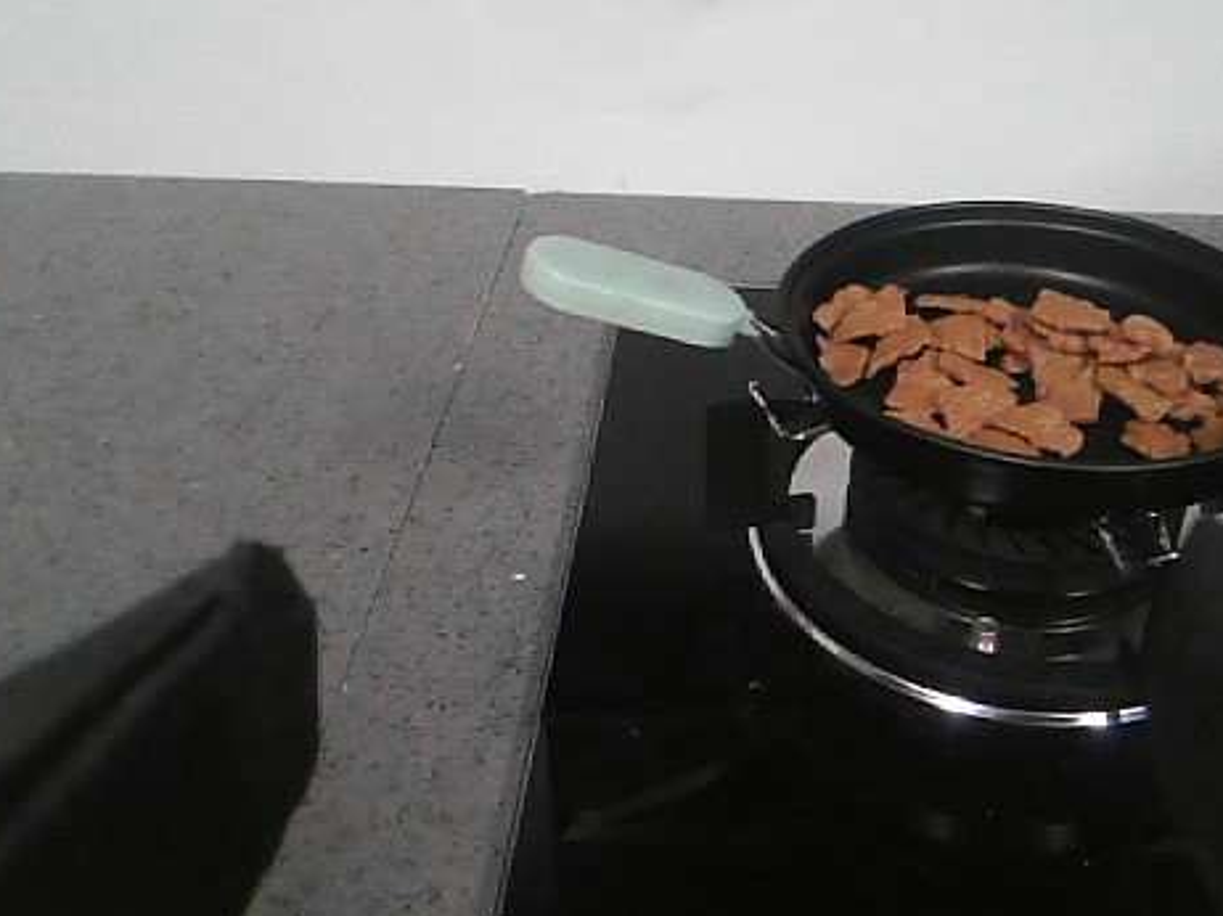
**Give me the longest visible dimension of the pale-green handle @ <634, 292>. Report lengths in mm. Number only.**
67

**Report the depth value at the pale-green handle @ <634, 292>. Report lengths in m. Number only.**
0.359

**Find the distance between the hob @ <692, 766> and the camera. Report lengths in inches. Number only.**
14.1

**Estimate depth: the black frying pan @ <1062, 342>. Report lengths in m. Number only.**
0.409

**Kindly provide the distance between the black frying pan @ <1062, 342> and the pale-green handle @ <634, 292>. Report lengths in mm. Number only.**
140

